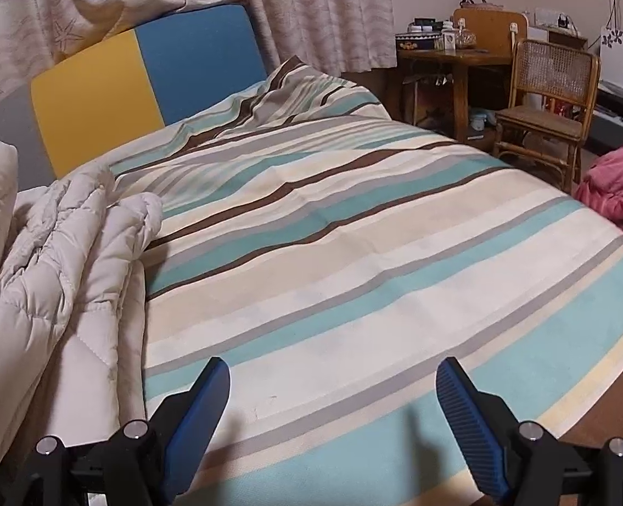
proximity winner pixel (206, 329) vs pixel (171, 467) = pixel (171, 467)
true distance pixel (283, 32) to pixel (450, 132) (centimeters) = 84.4
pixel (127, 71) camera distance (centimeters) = 82.2
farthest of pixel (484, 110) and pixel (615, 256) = pixel (484, 110)
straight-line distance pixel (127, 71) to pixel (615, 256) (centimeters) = 117.3
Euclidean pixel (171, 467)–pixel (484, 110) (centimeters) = 179.9
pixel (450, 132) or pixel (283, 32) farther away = pixel (450, 132)
